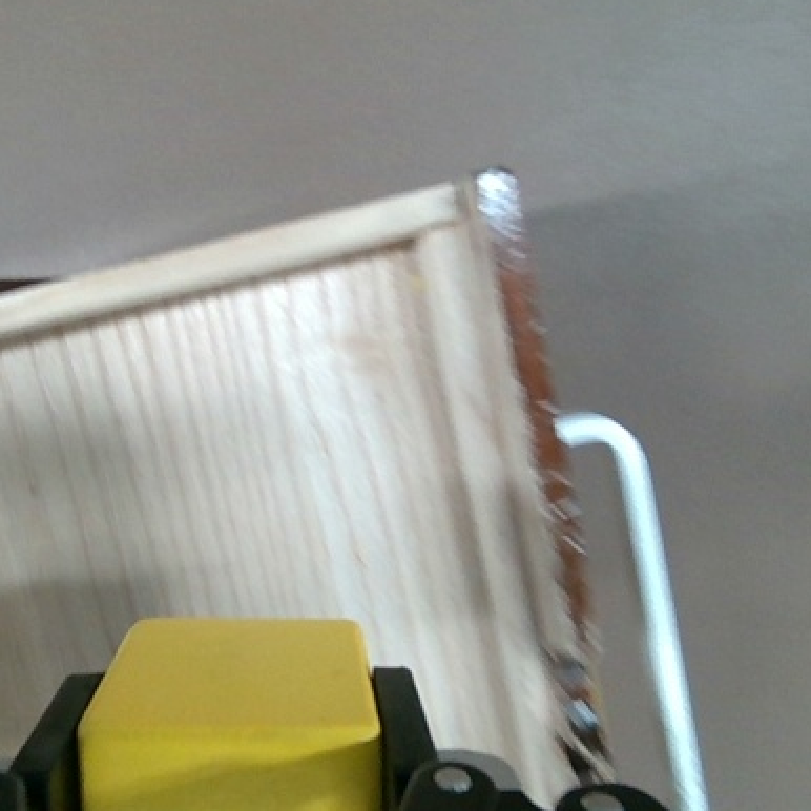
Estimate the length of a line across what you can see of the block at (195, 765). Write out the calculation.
True span ≈ 4.9 cm
Opposite edges: (78, 765), (387, 765)
Span in pixels = 387 − 78 = 309 px
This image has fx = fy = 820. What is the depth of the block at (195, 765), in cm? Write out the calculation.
Depth = focal length × true span / span in pixels = 820 × 4.9 / 309 = 13.0 cm
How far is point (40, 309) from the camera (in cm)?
25.5
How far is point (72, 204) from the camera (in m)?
0.414
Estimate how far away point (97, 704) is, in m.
0.137
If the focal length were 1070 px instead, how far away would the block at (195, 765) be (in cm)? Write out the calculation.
Depth = focal length × true span / span in pixels = 1070 × 4.9 / 309 = 17.0 cm
